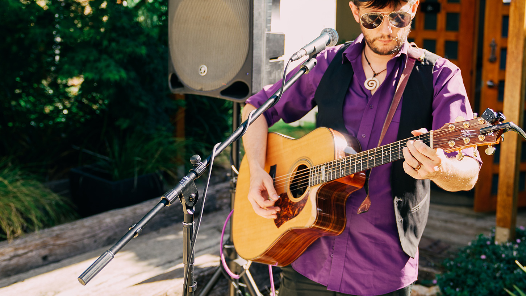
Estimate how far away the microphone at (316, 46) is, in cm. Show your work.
Opposite edges: (292, 61), (332, 28)
Actual span across the view ≈ 15.8 cm
Span in pixels = √((332 - 292)² + (61 - 28)²) = 52 px
Focal length ≈ 590 px
Depth = focal length · actual span / span in pixels = 590 · 15.8 / 52 = 179.3 cm
